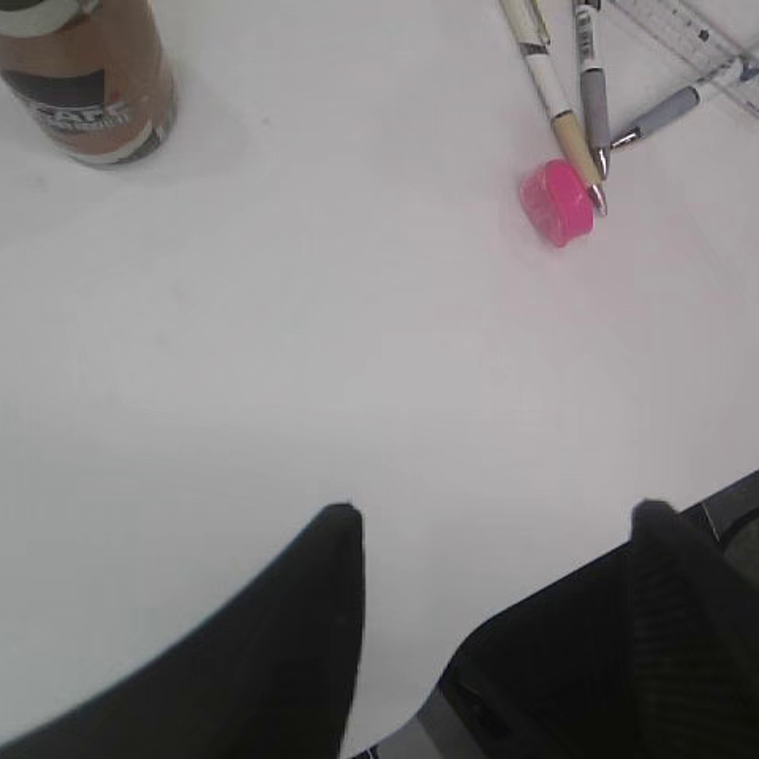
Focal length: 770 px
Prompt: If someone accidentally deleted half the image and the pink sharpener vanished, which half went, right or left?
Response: right

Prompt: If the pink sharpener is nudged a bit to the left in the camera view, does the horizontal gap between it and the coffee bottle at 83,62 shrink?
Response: yes

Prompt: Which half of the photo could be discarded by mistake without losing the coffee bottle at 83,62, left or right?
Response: right

